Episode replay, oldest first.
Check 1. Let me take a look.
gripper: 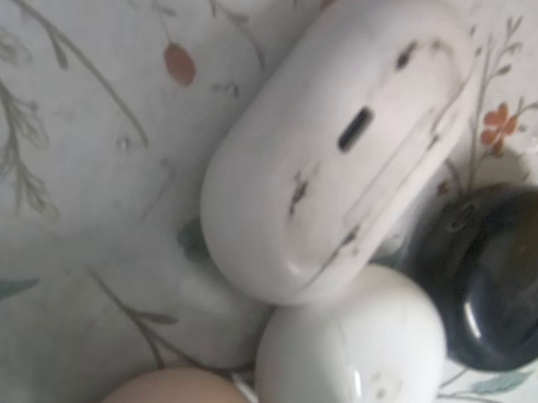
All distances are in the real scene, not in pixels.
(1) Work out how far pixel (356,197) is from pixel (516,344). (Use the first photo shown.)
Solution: 0.071 metres
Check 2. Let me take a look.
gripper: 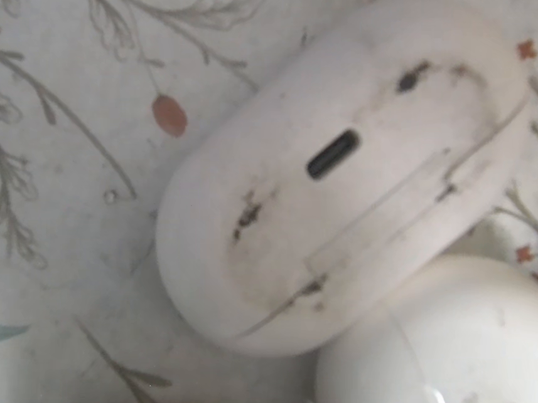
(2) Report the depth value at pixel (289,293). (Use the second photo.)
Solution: 0.068 metres
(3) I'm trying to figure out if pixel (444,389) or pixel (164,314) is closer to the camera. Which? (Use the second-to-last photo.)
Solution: pixel (164,314)
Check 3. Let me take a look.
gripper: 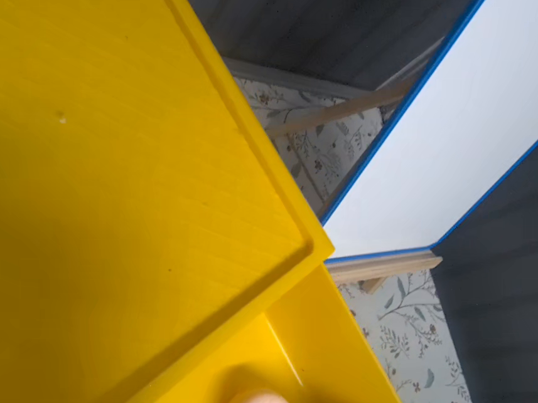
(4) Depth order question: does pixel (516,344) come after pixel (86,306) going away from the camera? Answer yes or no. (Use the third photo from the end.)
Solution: yes
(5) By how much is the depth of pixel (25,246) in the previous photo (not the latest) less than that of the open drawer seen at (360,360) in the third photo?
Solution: 0.152 metres
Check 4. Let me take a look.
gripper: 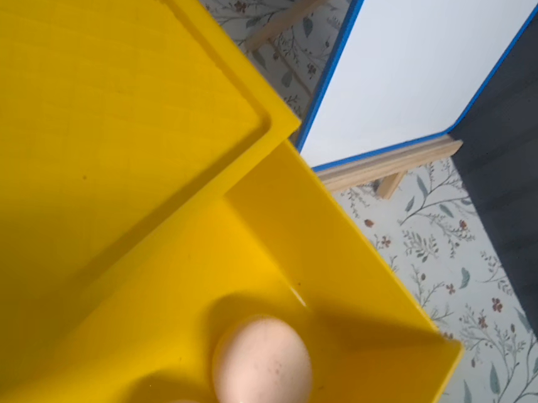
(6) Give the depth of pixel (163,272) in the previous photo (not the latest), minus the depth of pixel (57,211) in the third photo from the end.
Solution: 0.072 metres
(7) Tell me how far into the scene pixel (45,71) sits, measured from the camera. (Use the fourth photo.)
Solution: 0.126 metres
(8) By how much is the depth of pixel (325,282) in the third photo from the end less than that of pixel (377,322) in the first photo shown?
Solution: 0.029 metres
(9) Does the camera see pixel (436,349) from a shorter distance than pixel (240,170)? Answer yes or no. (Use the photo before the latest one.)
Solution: no
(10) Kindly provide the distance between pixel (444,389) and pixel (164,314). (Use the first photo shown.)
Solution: 0.100 metres
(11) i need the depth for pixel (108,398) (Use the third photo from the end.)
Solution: 0.085 metres
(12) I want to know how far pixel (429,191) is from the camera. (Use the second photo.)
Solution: 0.071 metres
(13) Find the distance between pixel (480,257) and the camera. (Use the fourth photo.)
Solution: 0.559 metres
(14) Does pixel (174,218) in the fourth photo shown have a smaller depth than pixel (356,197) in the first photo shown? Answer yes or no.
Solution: no
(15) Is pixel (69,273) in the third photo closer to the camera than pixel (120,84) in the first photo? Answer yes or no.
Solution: no
